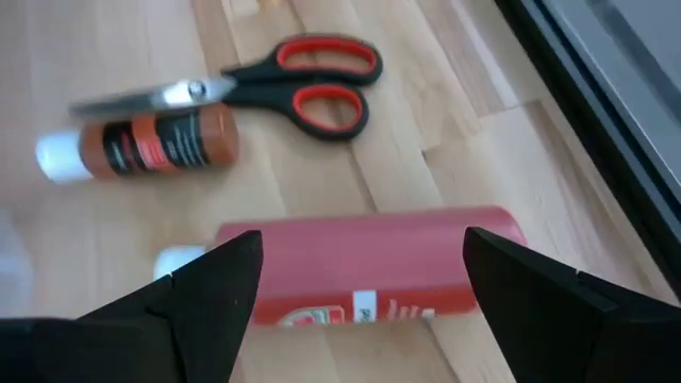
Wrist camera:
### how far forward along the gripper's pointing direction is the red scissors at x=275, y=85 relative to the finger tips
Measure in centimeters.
13.0 cm

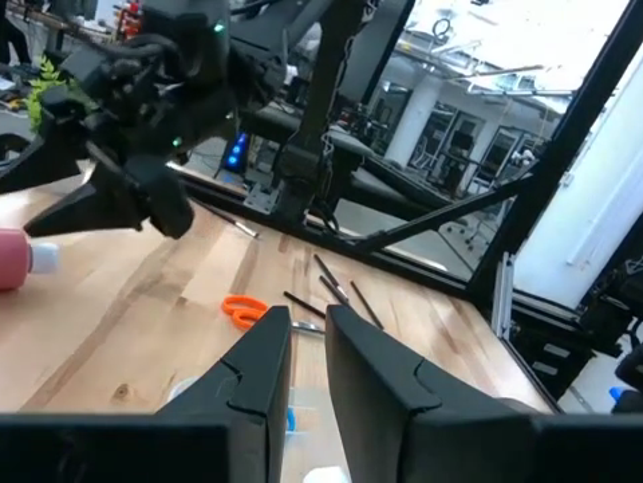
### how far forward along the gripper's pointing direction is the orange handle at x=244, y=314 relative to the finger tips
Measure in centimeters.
30.8 cm

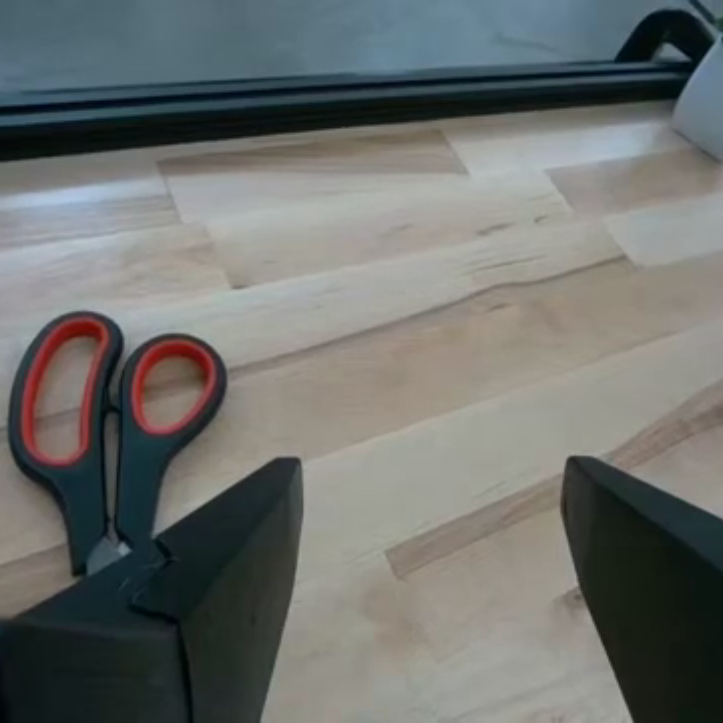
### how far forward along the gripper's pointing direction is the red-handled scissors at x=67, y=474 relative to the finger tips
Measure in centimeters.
9.9 cm

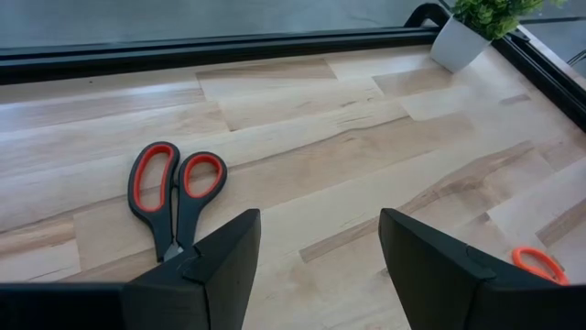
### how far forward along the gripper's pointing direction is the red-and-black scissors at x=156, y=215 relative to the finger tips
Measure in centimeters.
9.9 cm

